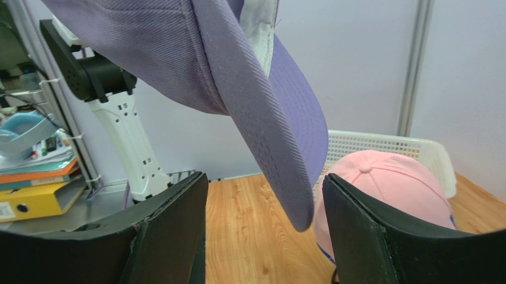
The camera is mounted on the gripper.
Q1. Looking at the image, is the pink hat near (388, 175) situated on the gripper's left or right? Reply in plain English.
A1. To reach the pink hat near (388, 175), the hand has to go right.

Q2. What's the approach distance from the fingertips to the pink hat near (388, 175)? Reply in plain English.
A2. The pink hat near (388, 175) lies ahead of the gripper tips, along the gripper axis, by 3.9 in.

